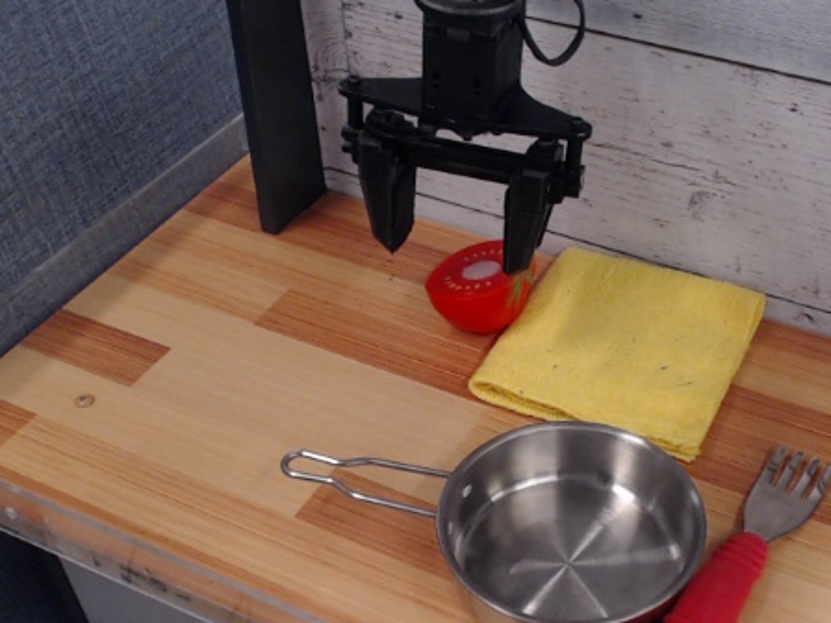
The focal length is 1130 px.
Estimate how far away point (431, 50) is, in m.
0.421
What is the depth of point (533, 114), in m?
0.443
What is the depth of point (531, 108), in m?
0.447
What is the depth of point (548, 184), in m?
0.442
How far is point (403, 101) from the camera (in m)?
0.444
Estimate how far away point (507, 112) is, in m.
0.443
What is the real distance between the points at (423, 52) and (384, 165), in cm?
5.0
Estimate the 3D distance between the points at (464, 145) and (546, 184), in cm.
4.1
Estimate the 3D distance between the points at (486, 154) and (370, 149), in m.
0.047
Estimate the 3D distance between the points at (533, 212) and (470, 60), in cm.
6.4
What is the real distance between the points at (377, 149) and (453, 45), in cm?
5.5
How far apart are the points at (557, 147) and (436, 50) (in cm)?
6.1
